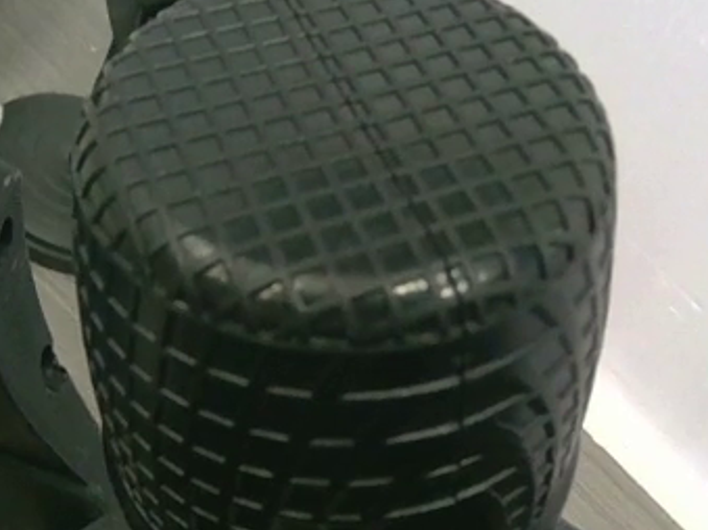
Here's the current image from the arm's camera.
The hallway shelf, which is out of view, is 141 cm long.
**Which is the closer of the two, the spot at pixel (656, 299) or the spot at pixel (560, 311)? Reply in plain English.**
Comparing the spot at pixel (656, 299) and the spot at pixel (560, 311), the smaller distance from the camera belongs to the spot at pixel (560, 311).

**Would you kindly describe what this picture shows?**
A close-up shows a large, rounded black object with a grid-textured surface, with dark parts to its left and a smooth white surface to its right.

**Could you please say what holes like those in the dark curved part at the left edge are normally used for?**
Holes like those are normally used for screws or bolts that fasten parts together.

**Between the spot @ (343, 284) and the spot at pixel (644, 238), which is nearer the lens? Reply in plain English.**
In the comparison between the spot at pixel (644, 238) and the spot @ (343, 284), the closer to the camera is the spot @ (343, 284).

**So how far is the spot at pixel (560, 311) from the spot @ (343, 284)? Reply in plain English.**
distance from the spot at pixel (560, 311) to the spot @ (343, 284) is roughly 1.8 cm

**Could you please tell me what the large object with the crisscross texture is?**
It looks like a black, rubbery gripper fingertip or pad.

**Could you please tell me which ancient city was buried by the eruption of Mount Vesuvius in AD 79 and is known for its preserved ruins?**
Pompeii

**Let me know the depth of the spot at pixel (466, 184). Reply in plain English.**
The distance between the lens and the spot at pixel (466, 184) is 7.0 cm.

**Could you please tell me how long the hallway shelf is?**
141 cm

